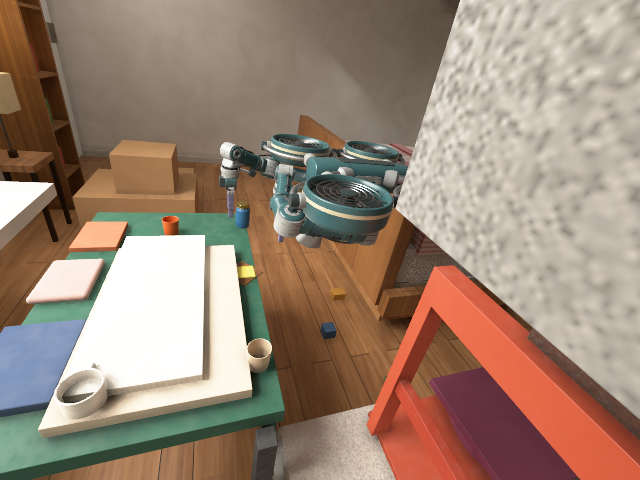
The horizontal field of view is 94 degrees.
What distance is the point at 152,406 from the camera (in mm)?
691

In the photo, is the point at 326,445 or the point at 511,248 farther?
the point at 326,445

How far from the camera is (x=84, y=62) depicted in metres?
3.60

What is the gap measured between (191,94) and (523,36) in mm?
4765

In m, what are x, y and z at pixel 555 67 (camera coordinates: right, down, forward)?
(0.120, -0.088, 0.151)

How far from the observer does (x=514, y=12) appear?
17.1 cm

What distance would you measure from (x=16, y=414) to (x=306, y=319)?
155.8 centimetres

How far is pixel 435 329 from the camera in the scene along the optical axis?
0.77m

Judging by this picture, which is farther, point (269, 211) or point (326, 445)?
point (269, 211)

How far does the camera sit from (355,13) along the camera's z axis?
4190 millimetres

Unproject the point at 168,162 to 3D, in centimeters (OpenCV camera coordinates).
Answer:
(-114.7, -58.7, 224.3)

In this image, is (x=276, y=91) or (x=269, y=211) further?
(x=276, y=91)

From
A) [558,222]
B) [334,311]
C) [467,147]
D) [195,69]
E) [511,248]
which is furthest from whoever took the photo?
[195,69]

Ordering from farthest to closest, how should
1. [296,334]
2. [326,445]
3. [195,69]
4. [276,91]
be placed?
[276,91] → [195,69] → [296,334] → [326,445]

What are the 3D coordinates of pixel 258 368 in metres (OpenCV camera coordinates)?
(-0.174, 0.363, 0.836)

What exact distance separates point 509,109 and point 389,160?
3.436 ft

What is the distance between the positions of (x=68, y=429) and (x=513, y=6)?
97.5 centimetres

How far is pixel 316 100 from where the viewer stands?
15.227 ft

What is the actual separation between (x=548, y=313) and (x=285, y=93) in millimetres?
4890

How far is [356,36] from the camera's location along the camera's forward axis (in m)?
4.34

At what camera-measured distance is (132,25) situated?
3561 mm

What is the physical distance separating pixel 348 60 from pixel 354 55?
113 mm

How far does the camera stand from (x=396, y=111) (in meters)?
5.13
